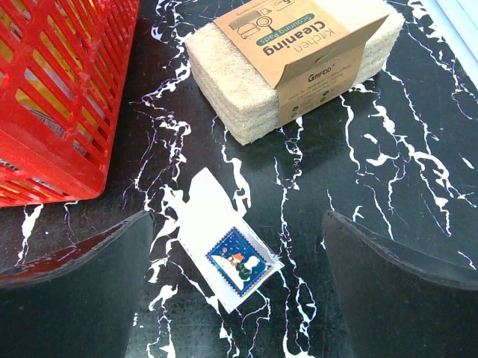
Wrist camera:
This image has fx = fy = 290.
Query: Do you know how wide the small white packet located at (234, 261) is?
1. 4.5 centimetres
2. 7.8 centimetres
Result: 1. 4.5 centimetres
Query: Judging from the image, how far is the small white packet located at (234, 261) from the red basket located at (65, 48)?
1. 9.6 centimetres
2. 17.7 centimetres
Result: 2. 17.7 centimetres
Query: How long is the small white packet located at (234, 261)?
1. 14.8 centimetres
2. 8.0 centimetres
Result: 2. 8.0 centimetres
